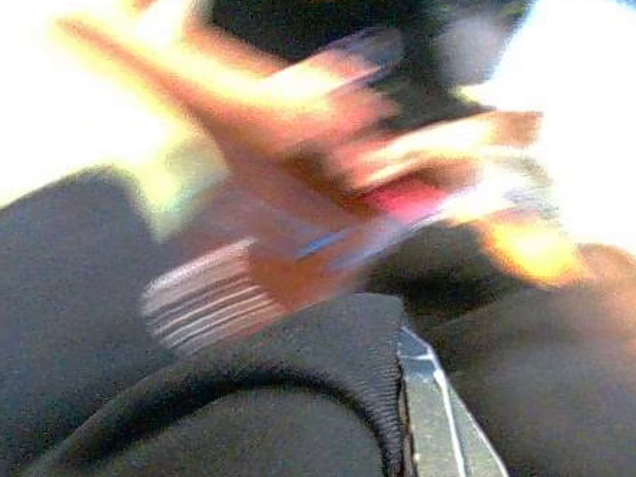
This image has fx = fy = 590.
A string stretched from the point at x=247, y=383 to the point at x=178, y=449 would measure 1.1 centimetres.
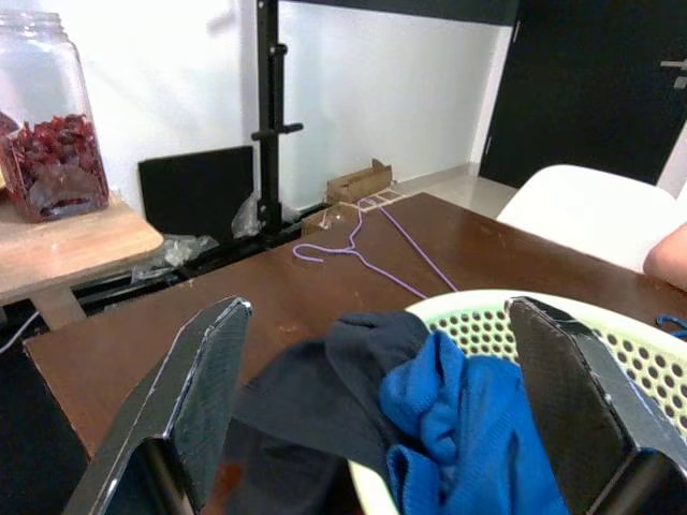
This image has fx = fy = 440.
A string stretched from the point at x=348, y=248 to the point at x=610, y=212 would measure 48.5 centimetres.
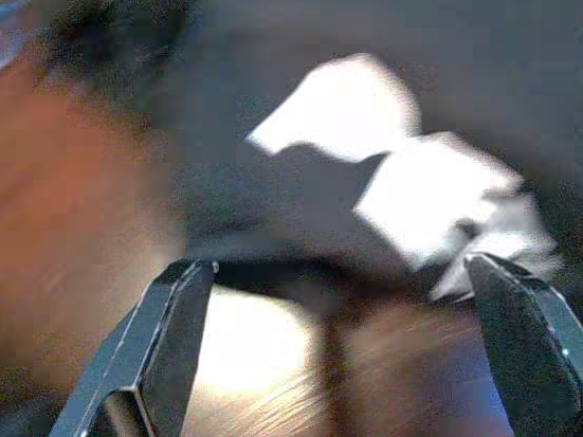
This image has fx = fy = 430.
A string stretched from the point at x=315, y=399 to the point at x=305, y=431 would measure 1.5 centimetres.
